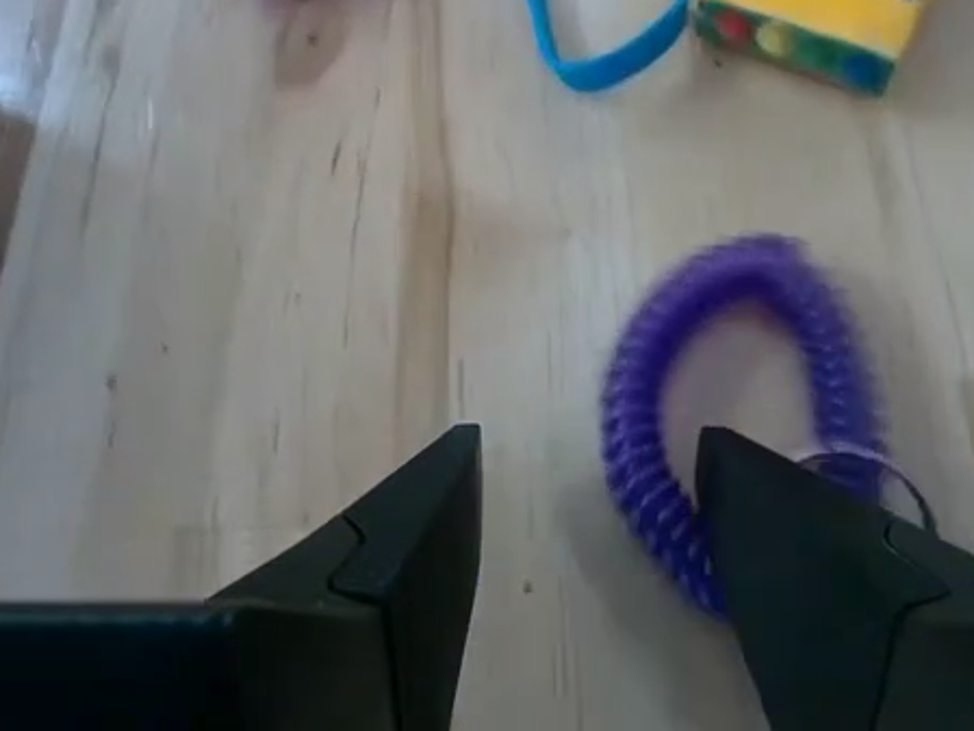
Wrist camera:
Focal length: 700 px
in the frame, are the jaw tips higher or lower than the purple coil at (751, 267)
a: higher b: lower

b

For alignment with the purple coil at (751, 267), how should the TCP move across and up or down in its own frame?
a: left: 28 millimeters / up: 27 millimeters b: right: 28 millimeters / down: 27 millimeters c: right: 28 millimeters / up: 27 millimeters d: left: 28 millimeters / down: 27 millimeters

c

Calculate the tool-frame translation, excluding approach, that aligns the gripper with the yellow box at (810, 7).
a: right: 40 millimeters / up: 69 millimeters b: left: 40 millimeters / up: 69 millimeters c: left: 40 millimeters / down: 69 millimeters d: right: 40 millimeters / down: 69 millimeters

a

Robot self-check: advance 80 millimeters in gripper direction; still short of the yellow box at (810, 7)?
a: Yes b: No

b

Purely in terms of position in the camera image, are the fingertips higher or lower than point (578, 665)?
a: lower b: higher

b

